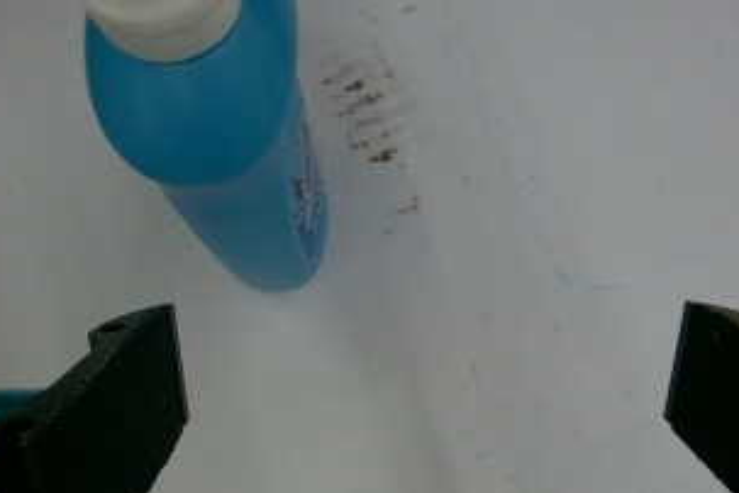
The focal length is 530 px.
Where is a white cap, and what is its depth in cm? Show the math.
Pixel: (162, 30)
Edge pixels: (103, 31), (228, 31)
Size in the image = 228 − 103 = 125 px
Actual size ≈ 2.4 cm
Depth = focal length × actual size / size in the image = 530 × 2.4 / 125 = 10.2 cm
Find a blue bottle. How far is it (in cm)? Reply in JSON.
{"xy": [191, 59], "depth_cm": 11.2}
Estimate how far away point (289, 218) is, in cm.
18.5
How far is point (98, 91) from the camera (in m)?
0.122
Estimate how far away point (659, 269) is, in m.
0.292
